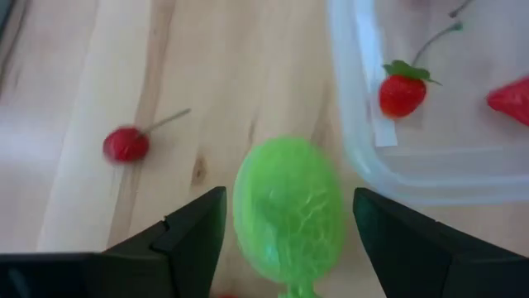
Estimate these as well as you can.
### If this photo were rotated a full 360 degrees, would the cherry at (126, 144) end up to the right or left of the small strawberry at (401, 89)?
left

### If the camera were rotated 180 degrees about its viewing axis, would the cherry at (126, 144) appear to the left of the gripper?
no

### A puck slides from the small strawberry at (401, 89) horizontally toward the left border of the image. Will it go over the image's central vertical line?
yes

